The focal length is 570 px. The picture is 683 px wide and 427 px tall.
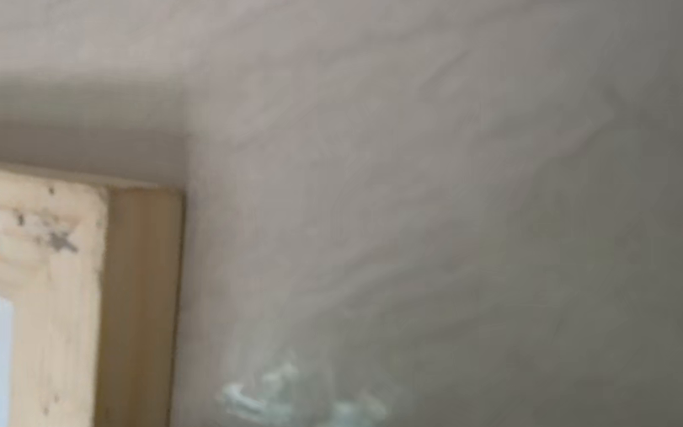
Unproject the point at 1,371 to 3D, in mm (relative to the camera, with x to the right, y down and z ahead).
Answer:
(-65, 29, 97)

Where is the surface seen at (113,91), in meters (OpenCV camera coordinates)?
(-0.041, -0.021, 0.098)

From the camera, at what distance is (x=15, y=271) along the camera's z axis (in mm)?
84

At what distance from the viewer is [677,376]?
73mm

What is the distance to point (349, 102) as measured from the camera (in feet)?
0.28

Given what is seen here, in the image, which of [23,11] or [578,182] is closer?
[578,182]

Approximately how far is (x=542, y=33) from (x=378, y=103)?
0.77 inches

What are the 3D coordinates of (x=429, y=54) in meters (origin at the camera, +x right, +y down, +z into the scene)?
(0.010, -0.019, 0.080)

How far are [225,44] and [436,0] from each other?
0.03 meters

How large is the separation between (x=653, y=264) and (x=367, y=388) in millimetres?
36

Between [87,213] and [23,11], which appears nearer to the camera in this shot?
[87,213]

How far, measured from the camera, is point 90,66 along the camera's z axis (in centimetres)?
9.9

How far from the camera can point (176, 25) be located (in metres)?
0.09

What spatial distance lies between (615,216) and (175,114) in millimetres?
62

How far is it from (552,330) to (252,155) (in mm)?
45

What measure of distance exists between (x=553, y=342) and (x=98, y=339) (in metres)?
0.06

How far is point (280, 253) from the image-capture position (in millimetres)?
88

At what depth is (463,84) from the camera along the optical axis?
7.9cm

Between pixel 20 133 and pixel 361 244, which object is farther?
pixel 20 133

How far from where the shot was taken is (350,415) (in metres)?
0.09

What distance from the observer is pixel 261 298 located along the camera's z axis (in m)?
0.09
